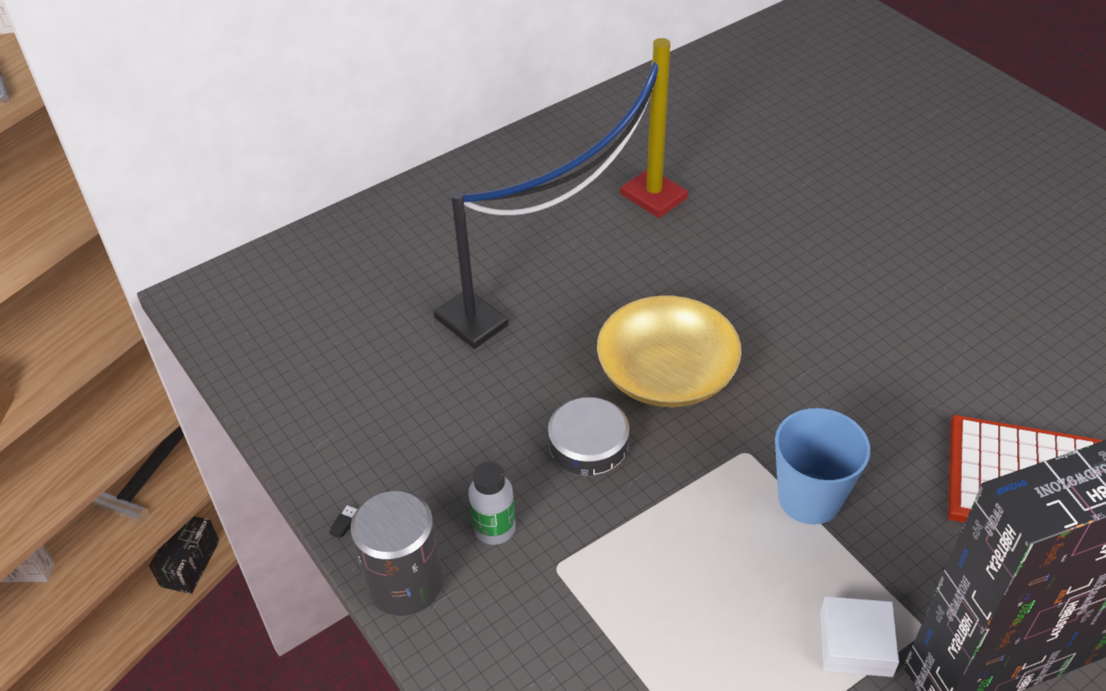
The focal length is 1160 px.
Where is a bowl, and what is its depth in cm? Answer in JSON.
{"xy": [669, 351], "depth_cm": 132.1}
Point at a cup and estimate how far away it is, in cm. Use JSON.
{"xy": [818, 457], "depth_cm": 118.4}
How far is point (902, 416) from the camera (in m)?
1.254
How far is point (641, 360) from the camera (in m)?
1.312
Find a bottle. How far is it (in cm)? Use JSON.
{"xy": [492, 503], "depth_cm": 111.0}
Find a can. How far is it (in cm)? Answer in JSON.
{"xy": [397, 552], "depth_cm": 102.7}
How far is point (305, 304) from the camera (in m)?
1.392
